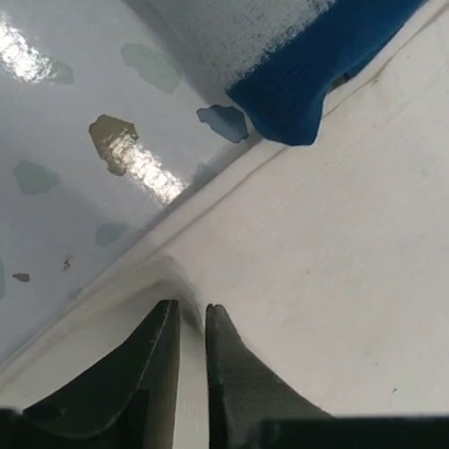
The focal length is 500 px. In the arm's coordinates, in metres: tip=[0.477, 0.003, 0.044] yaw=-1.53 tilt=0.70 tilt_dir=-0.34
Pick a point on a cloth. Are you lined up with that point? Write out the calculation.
Cloth: at (282, 7)
Going straight down, the gripper lands at: (169, 283)
Gap right in the image ≈ 0.021 m
Gap up in the image ≈ 0.084 m
Image right, in the arm's axes = (cos(yaw), sin(yaw)) = (cos(-1.53), sin(-1.53)) = (0.041, -0.999)
Image up, in the arm's axes = (-sin(yaw), cos(yaw)) = (0.999, 0.041)
Move = gap right × image right + gap up × image up = 0.021 × (0.041, -0.999) + 0.084 × (0.999, 0.041) = (0.085, -0.018) m
Target = tip + move = (0.477, 0.003) + (0.085, -0.018) = (0.562, -0.015) m
Length of the move = √(0.085² + (-0.018)²) = 0.087 m
Lined up (within 0.02 m)? 0.087 ≥ 0.02, so no
